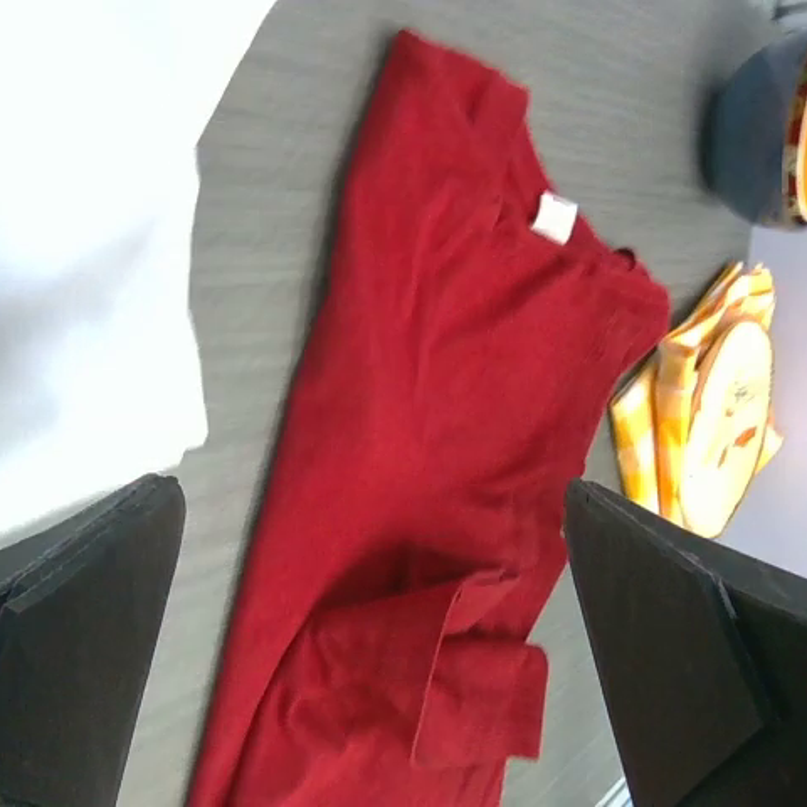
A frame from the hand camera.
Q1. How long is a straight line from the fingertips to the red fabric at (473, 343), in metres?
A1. 0.197

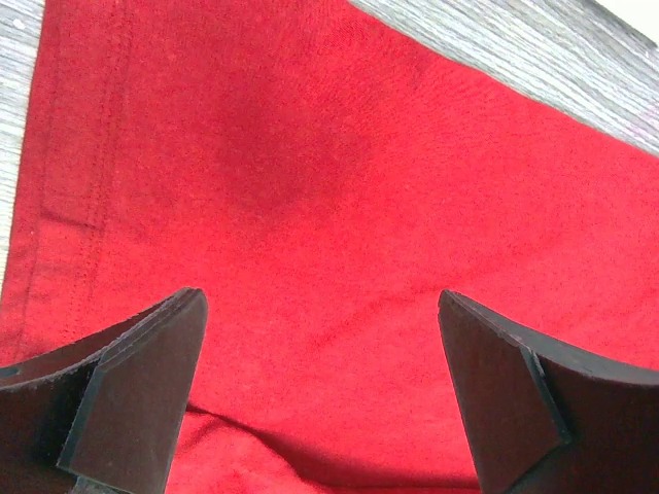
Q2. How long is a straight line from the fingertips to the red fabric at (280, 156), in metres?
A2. 0.076

